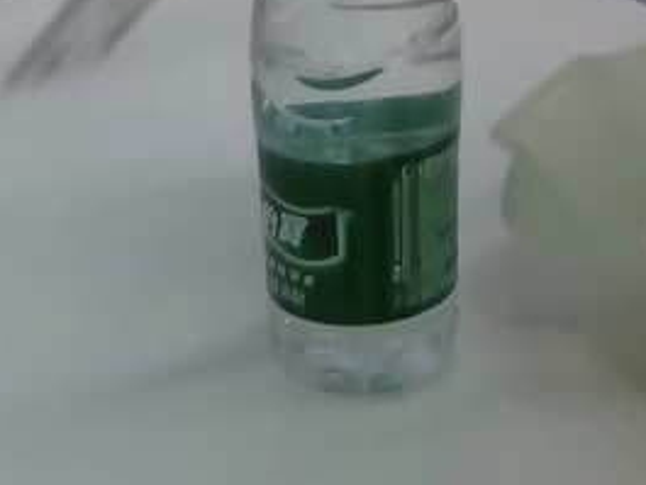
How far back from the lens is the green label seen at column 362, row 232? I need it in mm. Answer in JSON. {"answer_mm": 427}
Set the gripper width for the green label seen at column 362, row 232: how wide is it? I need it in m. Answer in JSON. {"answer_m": 0.06}
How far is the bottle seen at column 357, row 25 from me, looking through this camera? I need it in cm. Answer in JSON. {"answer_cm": 40}
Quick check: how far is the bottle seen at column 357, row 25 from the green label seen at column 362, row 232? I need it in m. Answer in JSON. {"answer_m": 0.06}
